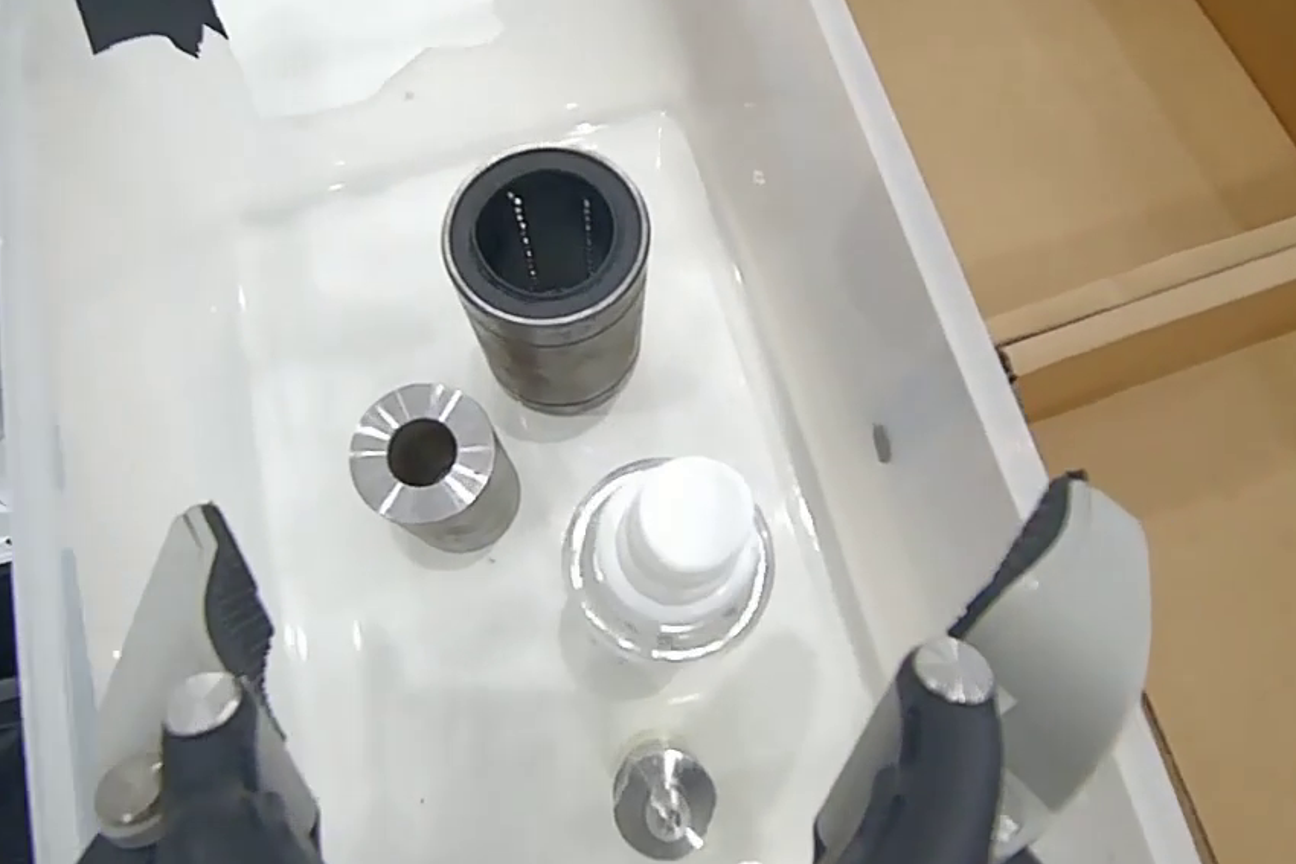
Question: How far is the small silver pin @ 664,794 from where the picture was taken? A rough figure will do. Use a full sentence.
Answer: The estimated depth of the small silver pin @ 664,794 from the camera is 17 cm.

